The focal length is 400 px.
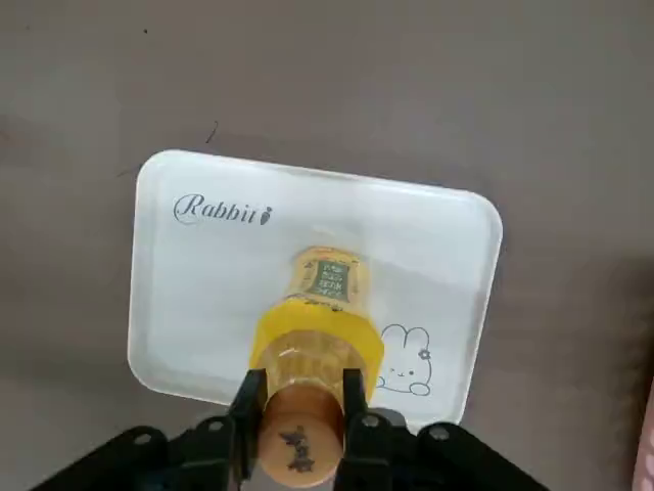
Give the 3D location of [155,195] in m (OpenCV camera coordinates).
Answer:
(-0.151, -0.045, 0.345)

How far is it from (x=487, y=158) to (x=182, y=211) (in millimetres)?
261

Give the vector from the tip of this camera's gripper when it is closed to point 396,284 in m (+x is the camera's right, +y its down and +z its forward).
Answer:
(0.067, -0.022, 0.183)

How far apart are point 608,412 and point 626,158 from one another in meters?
0.22

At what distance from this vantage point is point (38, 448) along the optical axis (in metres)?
0.40

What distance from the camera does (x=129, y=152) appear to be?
0.34m

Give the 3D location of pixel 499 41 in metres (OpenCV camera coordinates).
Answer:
(0.132, -0.159, 0.303)

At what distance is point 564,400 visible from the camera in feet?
1.13

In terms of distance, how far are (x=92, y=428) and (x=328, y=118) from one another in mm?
376

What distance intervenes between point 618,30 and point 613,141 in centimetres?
8.1

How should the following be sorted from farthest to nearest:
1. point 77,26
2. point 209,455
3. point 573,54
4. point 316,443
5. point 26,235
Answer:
1. point 26,235
2. point 77,26
3. point 573,54
4. point 316,443
5. point 209,455

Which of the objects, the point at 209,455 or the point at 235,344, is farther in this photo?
the point at 235,344

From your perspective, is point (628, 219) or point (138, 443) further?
point (628, 219)

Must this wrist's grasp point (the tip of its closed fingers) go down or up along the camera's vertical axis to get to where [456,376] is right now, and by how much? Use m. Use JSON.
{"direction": "down", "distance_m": 0.060}

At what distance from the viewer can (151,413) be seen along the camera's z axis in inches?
15.05

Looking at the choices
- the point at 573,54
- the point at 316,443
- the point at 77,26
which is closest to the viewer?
the point at 316,443

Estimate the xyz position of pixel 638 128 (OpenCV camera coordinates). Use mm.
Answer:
(240, -92, 304)

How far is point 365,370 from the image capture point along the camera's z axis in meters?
0.17

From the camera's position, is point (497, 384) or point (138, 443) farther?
point (497, 384)

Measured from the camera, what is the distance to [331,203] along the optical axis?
13.07 inches

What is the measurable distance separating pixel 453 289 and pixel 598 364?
0.14m

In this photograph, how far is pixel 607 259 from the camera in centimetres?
32.1

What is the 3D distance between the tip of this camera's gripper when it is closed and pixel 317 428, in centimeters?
2.6

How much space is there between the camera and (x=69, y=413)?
0.39 m

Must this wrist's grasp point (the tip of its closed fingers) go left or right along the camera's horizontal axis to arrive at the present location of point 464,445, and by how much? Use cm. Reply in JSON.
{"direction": "right", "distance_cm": 4.2}

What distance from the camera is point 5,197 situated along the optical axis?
36.0 centimetres

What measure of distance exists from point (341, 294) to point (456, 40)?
226mm
